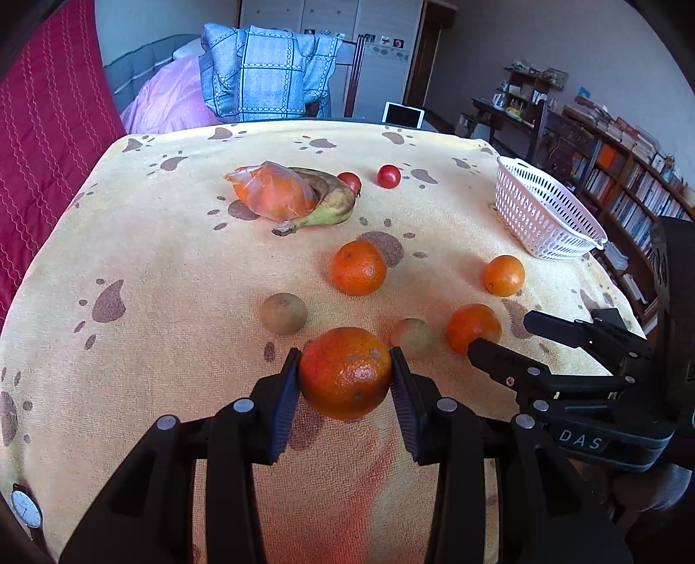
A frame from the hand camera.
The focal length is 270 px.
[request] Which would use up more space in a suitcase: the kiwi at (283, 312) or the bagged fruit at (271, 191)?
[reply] The bagged fruit
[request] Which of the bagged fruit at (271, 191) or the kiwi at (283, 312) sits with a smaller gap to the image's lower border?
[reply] The kiwi
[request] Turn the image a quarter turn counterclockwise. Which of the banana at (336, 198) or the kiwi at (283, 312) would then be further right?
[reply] The kiwi
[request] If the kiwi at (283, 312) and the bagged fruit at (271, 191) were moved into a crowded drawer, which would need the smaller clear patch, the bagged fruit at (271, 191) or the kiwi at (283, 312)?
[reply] The kiwi
